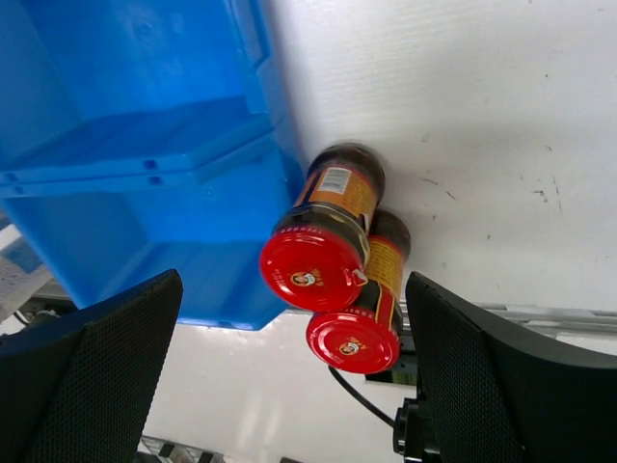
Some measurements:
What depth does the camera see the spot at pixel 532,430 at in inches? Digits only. 2.6
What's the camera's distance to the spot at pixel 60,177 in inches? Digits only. 10.8
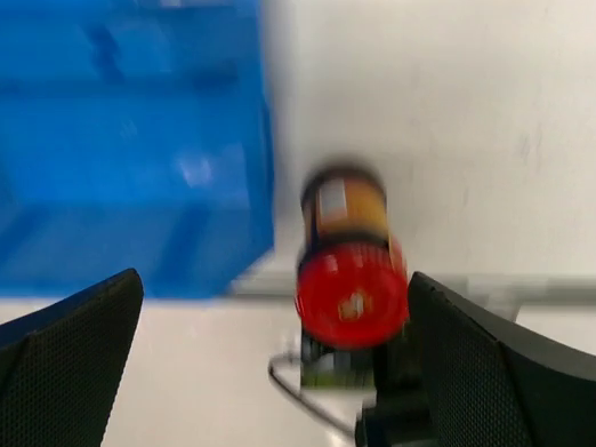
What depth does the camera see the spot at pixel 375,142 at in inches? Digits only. 13.4
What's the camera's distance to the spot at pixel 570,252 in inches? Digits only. 15.2
